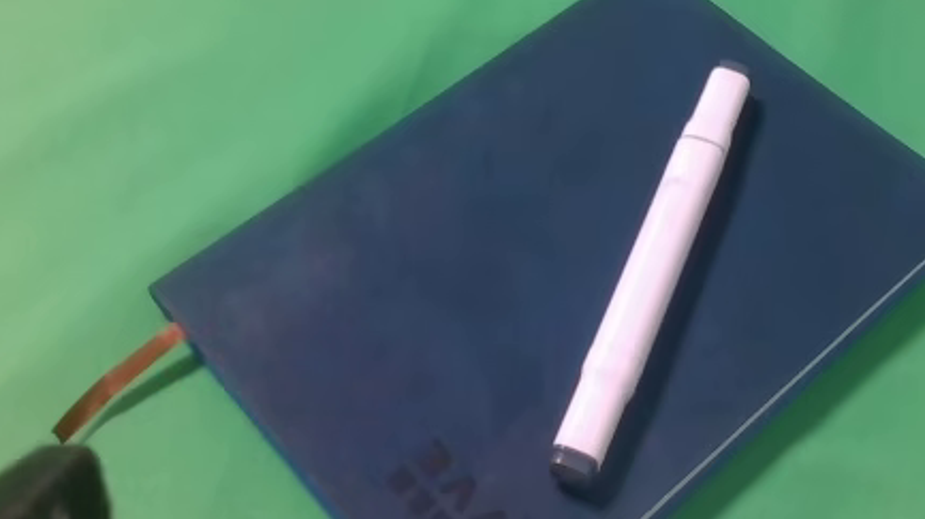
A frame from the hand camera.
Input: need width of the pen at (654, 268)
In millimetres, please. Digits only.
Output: 16
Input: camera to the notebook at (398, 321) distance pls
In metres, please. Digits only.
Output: 0.391
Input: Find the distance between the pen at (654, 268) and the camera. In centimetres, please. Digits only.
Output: 38.7
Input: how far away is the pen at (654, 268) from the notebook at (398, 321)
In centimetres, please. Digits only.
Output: 7.9
